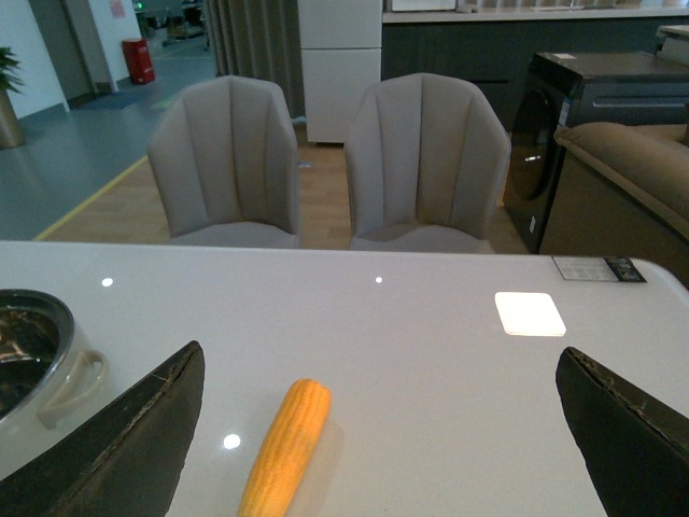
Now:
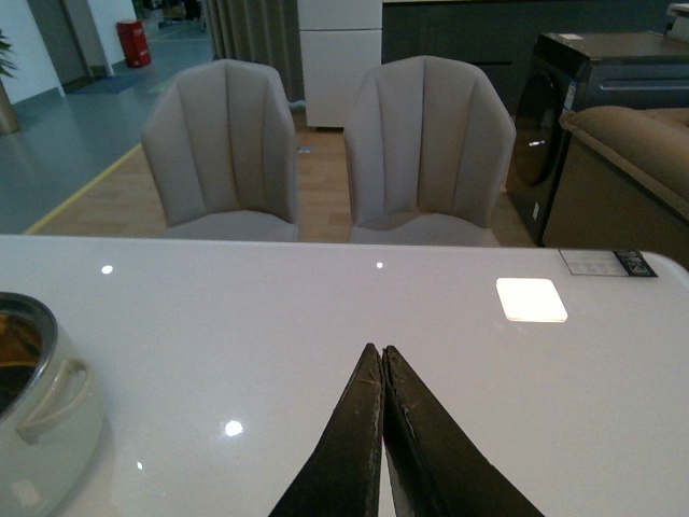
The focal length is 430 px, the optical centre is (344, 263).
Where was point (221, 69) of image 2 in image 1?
[225, 85]
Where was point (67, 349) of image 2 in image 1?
[82, 343]
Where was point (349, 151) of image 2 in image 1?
[349, 164]
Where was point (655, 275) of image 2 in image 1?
[644, 280]
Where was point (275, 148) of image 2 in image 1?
[277, 160]
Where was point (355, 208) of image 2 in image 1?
[355, 219]
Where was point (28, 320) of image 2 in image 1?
[45, 315]
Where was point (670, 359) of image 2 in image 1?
[658, 360]
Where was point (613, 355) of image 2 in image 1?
[603, 357]
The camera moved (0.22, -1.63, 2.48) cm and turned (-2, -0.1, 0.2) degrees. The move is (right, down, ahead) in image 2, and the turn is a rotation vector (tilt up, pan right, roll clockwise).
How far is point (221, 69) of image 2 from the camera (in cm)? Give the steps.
Same point in image 1: (225, 85)
Lens distortion: small
With the camera's turn undone = (225, 85) rotated by (2, 0.1, -0.2) degrees = (223, 68)
Parallax in x = 223 − 221 = 2 px, too small to triangulate
Depth by eye ≈ 116.1 cm
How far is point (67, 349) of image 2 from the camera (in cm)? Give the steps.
Same point in image 1: (82, 343)
Lens distortion: small
With the camera's turn undone = (82, 343) rotated by (2, 0.1, -0.2) degrees = (85, 328)
Parallax in y = 328 − 349 = -21 px
Pixels from centre = 328 − 263 = 65 px
Depth = (focal length × move down − pixels from centre × move ahead) / parallax = (430 × (-1.63) − 65 × 2.48) / (-21) = (-700.9 − 161.2) / (-21) = -862.1 / (-21) = 41.1 cm
